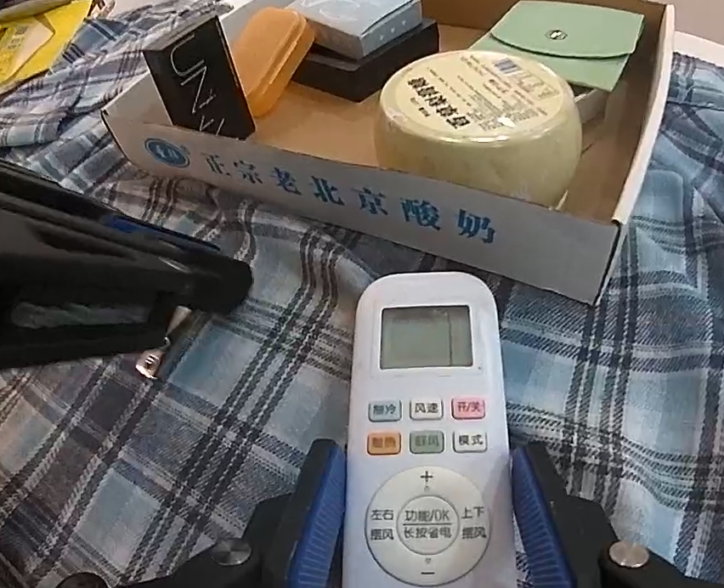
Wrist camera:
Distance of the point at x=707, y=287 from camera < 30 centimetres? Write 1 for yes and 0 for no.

1

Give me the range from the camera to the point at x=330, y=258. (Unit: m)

Approximately 0.177 metres.

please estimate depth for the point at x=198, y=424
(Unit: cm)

Depth: 15.9 centimetres.

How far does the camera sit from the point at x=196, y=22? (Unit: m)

Estimated at 0.205 metres.

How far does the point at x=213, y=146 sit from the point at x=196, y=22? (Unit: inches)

Roughly 2.6 inches.

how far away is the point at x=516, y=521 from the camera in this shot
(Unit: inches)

Around 4.1 inches.

